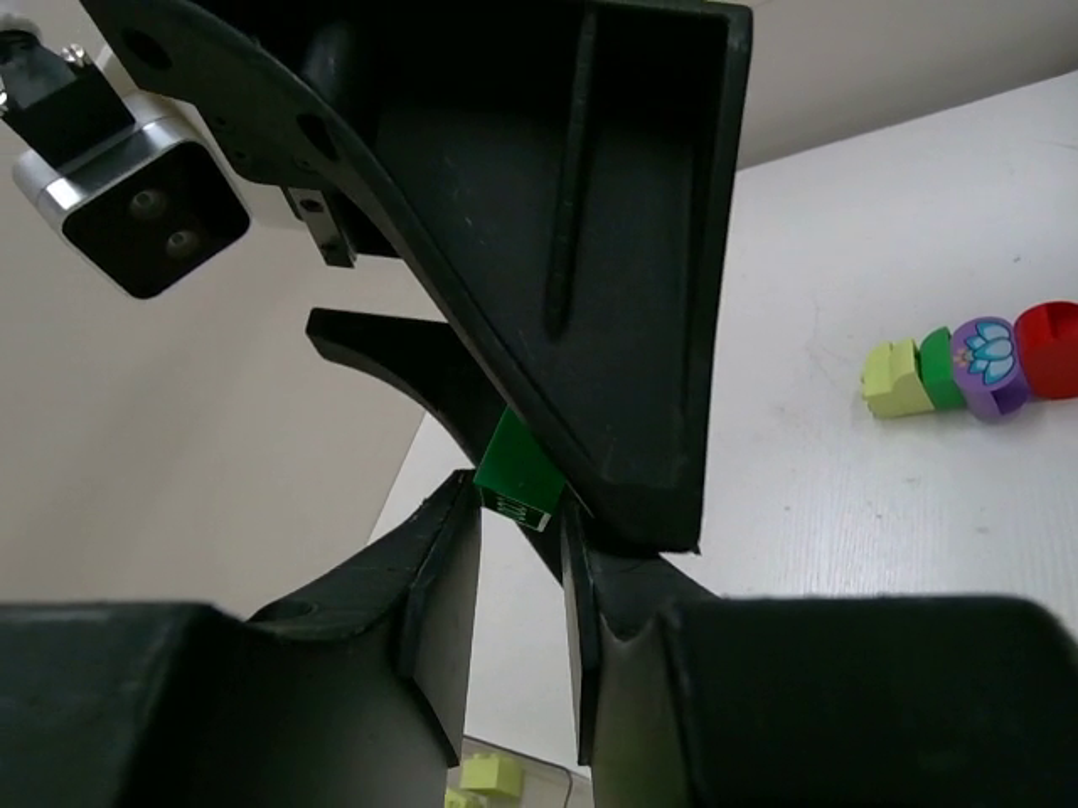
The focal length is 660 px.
Prompt: Measure longest side of the purple rounded brick seen at <989, 377>. (Unit: cm)
Response: 7.0 cm

Prompt: What's farther from the viewpoint: the green lego seen at <517, 480> or the purple rounded brick seen at <989, 377>?
Response: the purple rounded brick

